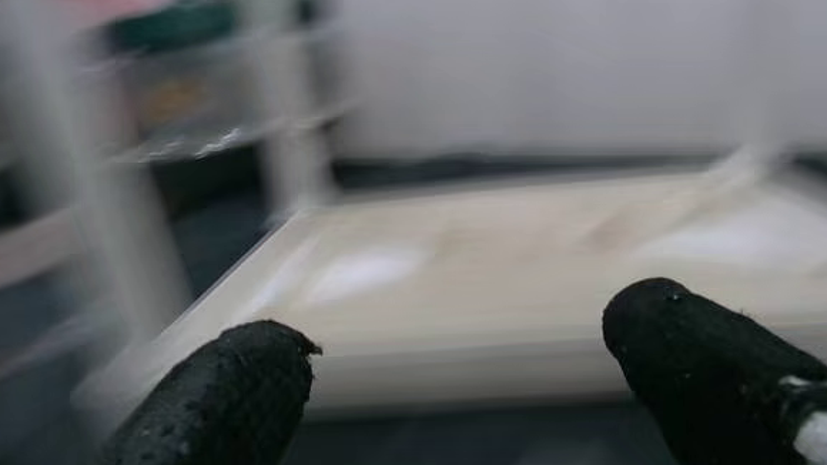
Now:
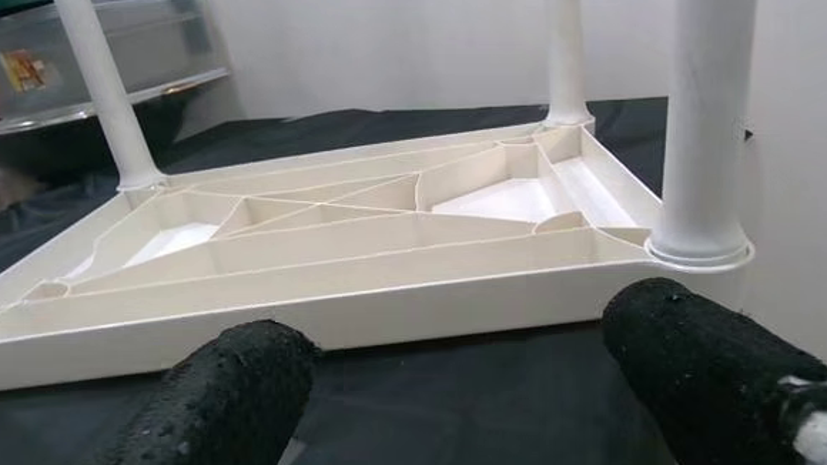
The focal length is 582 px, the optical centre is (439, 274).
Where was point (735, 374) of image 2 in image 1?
on the gripper
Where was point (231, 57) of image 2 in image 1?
[355, 94]
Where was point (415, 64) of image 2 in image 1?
[547, 106]
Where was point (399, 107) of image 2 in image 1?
[526, 148]
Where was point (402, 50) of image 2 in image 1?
[535, 91]
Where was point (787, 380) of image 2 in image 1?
on the gripper
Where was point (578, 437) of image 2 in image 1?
out of view
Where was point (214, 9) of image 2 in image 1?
[344, 47]
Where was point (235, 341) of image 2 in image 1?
on the gripper
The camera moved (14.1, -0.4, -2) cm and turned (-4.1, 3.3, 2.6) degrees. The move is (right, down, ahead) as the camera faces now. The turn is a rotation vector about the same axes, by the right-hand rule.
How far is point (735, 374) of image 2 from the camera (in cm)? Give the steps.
Match in image 1: it moves with the camera, so can't triangulate
Estimated depth: about 7.2 cm
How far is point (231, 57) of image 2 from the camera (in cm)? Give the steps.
Match in image 1: (355, 94)
Lens distortion: small
Corrected for the turn = (355, 94) rotated by (4.1, -3.3, -2.6) degrees = (308, 50)
Shift in x = 308 - 231 = 77 px
Pixels from centre = 308 - 439 = -131 px
Depth = (focal length * move right - pixels from centre * move ahead) / shift = (582 * 14.1 - (-131) * (-2)) / 77 = (8206.2 - 262) / 77 = 7944.2 / 77 = 103.2 cm
